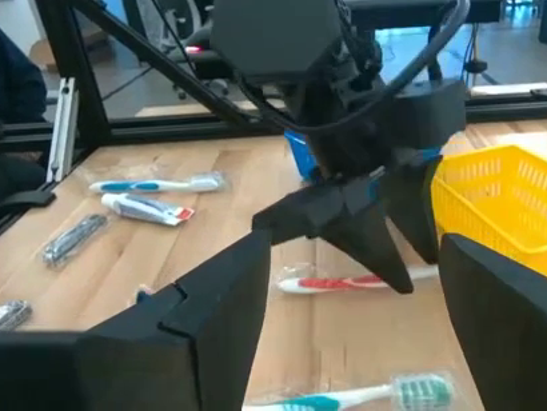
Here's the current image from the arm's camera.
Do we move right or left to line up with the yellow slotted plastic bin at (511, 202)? right
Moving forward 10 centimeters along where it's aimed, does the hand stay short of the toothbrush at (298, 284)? yep
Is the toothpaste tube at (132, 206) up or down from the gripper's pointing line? down
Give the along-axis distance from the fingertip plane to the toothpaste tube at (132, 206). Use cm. about 32.2 centimeters
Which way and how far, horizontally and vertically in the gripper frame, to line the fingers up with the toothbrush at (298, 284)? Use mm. left by 31 millimeters, down by 152 millimeters
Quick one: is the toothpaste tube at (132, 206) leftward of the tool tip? yep
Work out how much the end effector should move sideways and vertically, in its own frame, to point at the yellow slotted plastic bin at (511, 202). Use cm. right by 17.7 centimeters, down by 12.3 centimeters
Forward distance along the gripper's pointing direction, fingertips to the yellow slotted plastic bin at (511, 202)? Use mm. about 300 millimeters
